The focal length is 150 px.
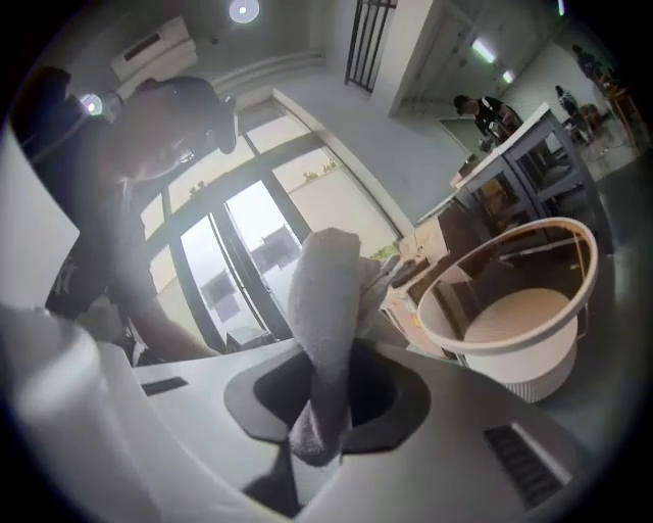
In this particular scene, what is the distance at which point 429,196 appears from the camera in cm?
164.2

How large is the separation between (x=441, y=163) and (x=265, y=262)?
2.830 metres

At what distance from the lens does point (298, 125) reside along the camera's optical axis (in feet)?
7.097

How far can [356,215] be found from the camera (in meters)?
1.907

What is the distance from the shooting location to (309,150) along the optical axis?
79.65 inches

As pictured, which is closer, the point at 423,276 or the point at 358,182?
the point at 423,276

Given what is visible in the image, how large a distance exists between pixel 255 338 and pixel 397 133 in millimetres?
2874

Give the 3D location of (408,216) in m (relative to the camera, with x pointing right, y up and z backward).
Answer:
(0.887, 0.508, -1.577)

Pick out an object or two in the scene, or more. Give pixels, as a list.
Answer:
- cloth [324, 307]
- table [480, 332]

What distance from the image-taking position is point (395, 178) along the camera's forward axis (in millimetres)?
1658

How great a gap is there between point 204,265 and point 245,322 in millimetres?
895

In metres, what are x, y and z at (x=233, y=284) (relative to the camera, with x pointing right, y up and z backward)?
(-1.124, -0.270, -1.618)

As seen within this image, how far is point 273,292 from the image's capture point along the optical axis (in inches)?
64.48

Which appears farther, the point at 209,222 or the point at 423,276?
the point at 209,222

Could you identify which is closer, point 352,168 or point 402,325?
point 402,325

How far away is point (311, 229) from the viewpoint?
1.771 meters

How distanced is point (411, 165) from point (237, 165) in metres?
2.455

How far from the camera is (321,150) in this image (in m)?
2.091
